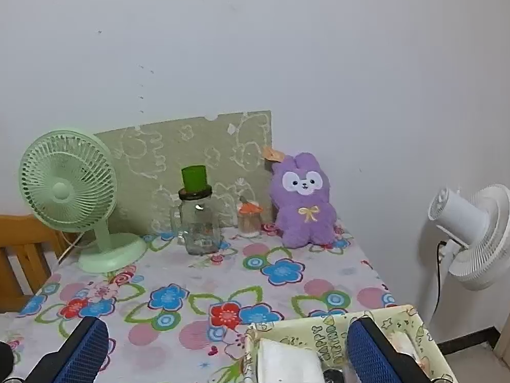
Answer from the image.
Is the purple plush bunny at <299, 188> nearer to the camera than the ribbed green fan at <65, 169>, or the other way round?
The nearer one is the ribbed green fan.

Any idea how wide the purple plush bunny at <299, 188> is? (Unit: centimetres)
About 12.2 cm.

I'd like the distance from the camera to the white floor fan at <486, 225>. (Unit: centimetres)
Maybe 58.7 cm.

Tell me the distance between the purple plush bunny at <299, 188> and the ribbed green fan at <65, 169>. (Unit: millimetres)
Around 479 mm.

